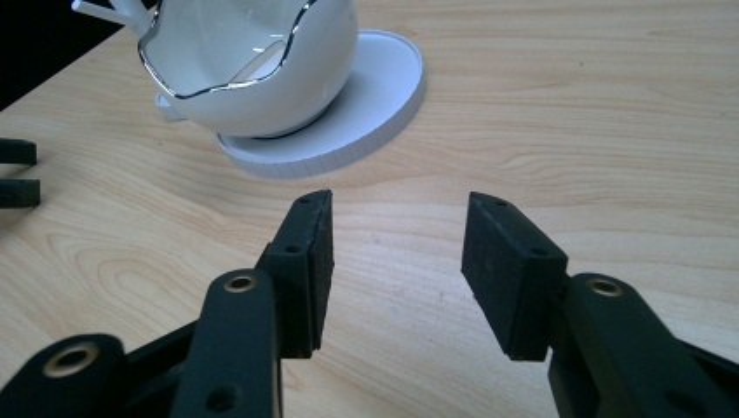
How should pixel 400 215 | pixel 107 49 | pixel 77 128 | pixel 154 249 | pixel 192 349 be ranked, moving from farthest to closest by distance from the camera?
1. pixel 107 49
2. pixel 77 128
3. pixel 154 249
4. pixel 400 215
5. pixel 192 349

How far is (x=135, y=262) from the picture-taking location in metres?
0.242

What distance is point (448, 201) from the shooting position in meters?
0.209

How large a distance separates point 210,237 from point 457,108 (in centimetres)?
18.3

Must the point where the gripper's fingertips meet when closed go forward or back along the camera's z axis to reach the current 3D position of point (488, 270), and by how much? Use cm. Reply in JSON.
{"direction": "back", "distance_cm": 2.2}

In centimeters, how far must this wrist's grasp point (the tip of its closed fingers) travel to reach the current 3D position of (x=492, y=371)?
8.1

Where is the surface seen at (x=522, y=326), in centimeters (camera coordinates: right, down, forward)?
(3.2, 2.5, 7.8)

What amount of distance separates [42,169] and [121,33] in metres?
0.311

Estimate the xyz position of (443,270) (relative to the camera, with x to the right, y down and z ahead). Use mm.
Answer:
(36, 30, 184)

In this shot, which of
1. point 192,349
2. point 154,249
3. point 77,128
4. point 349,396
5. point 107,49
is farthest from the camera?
point 107,49

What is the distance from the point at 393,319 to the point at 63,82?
1.818 ft

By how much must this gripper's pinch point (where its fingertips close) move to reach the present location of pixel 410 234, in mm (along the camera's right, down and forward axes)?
(13, 7, 89)

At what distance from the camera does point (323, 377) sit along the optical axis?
6.52 inches

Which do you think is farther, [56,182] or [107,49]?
[107,49]

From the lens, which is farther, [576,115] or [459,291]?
[576,115]

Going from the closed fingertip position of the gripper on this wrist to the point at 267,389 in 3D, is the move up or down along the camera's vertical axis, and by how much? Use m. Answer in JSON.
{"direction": "down", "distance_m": 0.017}

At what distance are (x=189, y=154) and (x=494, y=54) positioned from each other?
0.825 ft

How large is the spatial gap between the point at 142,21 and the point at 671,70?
378 millimetres

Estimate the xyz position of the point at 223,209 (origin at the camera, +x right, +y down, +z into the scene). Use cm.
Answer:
(-9.6, 0.1, 25.2)

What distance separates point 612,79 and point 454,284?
0.174 metres

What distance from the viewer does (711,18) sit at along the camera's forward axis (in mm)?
251

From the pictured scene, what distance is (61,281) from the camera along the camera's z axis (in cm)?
24.8

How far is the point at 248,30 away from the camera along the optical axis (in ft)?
0.960

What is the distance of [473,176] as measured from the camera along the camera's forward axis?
21.6cm

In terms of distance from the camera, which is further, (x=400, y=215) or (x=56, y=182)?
(x=56, y=182)

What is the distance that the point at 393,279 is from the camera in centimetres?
18.7

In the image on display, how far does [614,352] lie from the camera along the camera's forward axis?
5.5 centimetres
